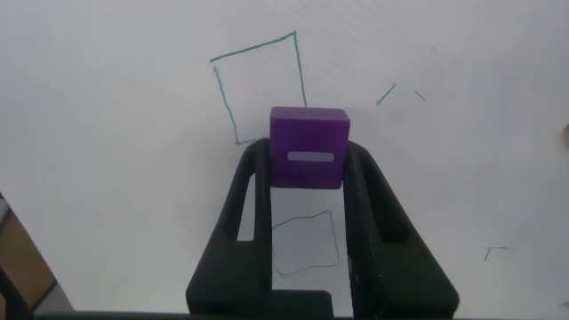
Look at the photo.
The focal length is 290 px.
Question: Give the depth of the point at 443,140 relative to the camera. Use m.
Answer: 0.171 meters.

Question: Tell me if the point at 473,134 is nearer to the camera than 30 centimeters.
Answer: Yes.

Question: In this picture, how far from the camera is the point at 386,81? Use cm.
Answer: 15.6 centimeters.

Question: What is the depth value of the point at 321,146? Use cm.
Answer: 10.9 centimeters.

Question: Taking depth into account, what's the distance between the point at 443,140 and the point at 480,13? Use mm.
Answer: 67 millimeters.

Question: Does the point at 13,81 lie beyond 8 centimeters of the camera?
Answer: Yes.

